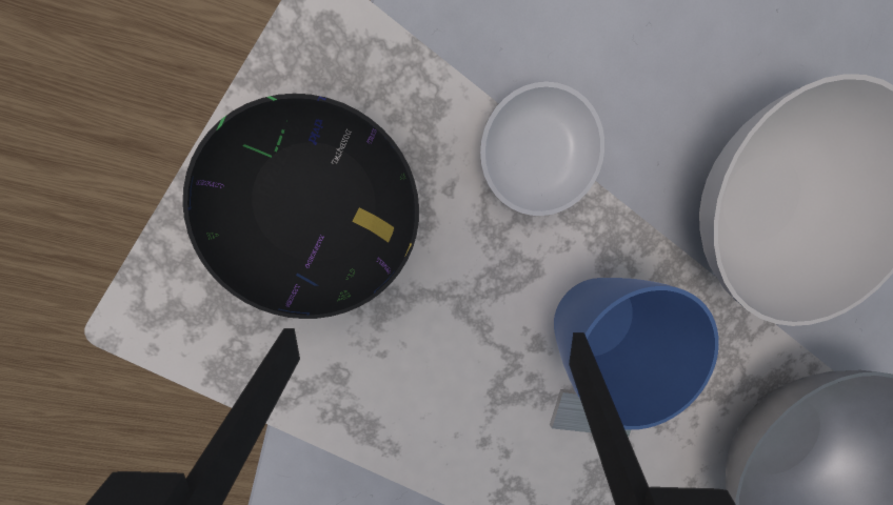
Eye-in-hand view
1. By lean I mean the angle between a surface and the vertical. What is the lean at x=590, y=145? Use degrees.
39 degrees
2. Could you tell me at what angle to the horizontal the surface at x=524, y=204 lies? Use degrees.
53 degrees
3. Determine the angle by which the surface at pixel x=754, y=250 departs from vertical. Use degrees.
82 degrees
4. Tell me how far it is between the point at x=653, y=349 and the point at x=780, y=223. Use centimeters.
14.2 centimetres
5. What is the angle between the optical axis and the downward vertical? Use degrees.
17 degrees
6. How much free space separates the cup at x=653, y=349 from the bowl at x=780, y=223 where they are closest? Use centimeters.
2.6 centimetres
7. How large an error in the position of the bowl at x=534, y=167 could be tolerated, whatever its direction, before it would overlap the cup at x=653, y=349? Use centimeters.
5.4 centimetres
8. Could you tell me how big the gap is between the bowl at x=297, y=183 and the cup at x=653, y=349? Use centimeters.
11.1 centimetres
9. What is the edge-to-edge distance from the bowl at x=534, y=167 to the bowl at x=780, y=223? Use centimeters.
6.8 centimetres
